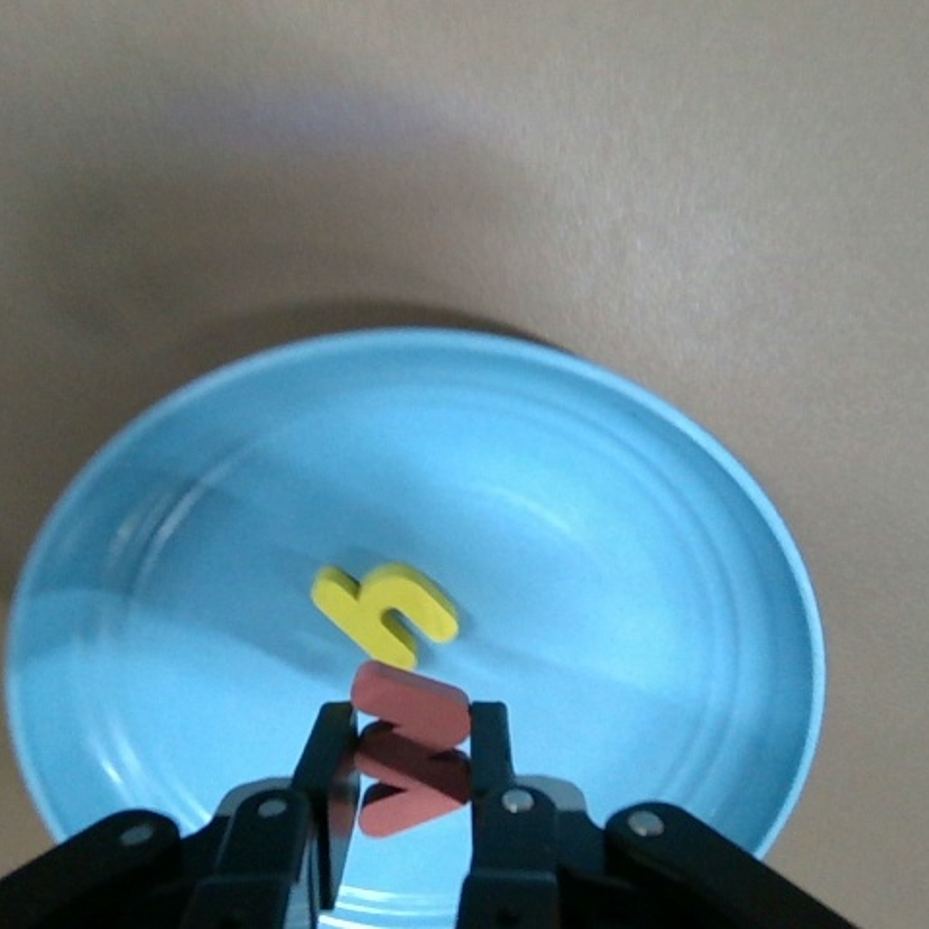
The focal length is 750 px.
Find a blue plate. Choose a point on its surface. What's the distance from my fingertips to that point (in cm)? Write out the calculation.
Where the fingertips would meet: at (413, 740), depth ≈ 16.4 cm
Blue plate: at (624, 575), depth ≈ 19.2 cm
Forward = object depth − fingertip depth = 19.2 − 16.4 = 2.8 cm
Right of the fingertips ≈ 5.2 cm
Down from the fingertips ≈ -3.2 cm
Straight-line distance = √(forward² + right² + down²) = √(2.8² + 5.2² + (-3.2)²) = 6.7 cm
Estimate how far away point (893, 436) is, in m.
0.19
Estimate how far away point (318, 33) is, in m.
0.15
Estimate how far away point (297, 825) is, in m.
0.11
